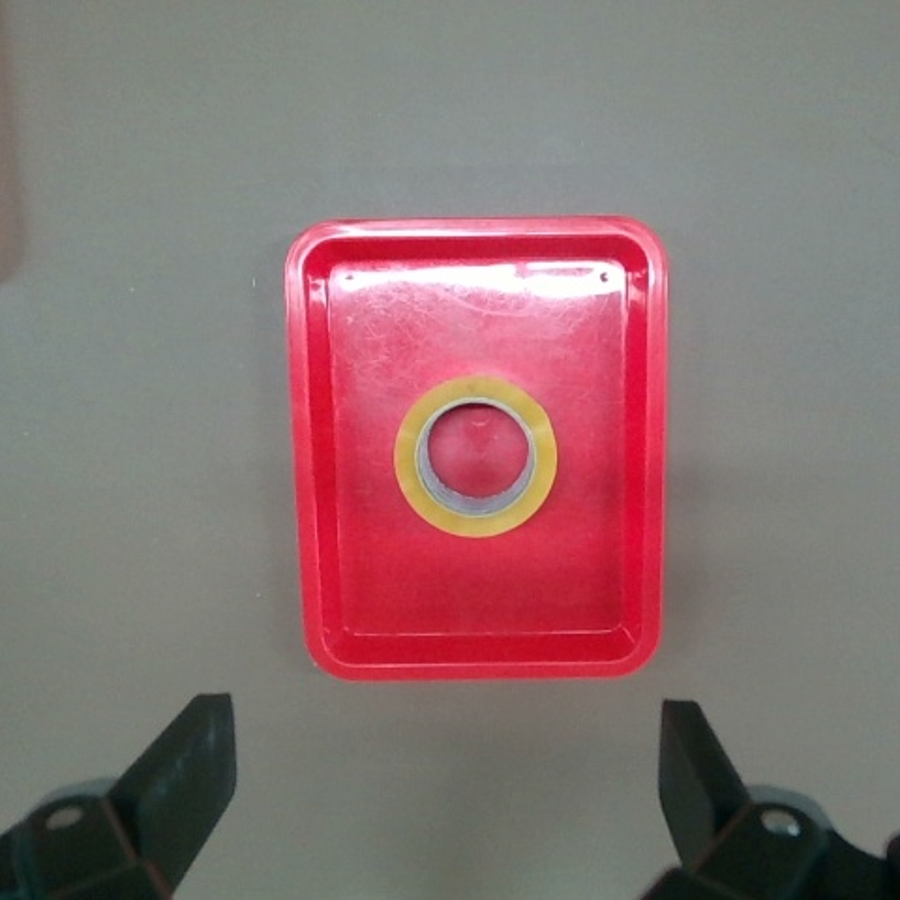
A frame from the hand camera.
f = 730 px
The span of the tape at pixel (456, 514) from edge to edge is 11 centimeters.
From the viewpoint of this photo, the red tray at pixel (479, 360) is 54 centimeters away.
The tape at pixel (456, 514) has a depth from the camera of 50 centimeters.
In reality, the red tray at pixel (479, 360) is 26 centimeters wide.
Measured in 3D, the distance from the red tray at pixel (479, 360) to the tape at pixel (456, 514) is 12 centimeters.
